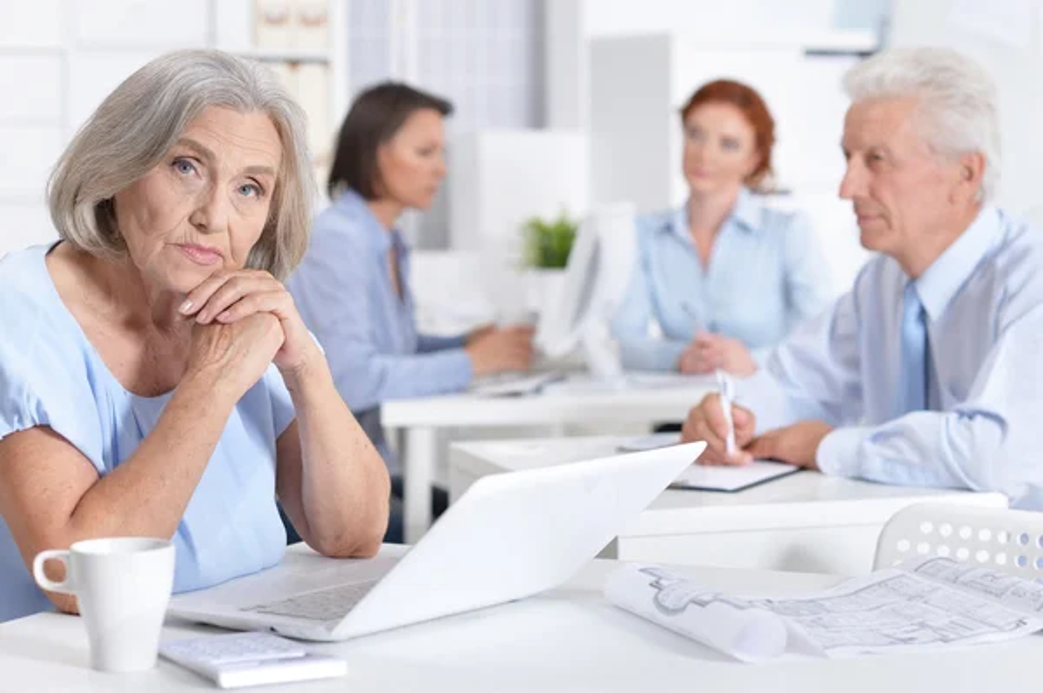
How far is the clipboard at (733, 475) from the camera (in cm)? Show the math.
Edges: (675, 479), (797, 472)
True size ~ 18.7 cm
Size in the image = sqrt((797 - 675)**2 + (479 - 472)**2) = 122 px
Focal length ~ 1550 px
Depth = focal length * true size / size in the image = 1550 * 18.7 / 122 = 237.6 cm
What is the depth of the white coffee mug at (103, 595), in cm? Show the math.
Edges: (32, 574), (174, 574)
True size ~ 11.1 cm
Size in the image = 174 - 32 = 142 px
Depth = focal length * true size / size in the image = 1550 * 11.1 / 142 = 121.2 cm
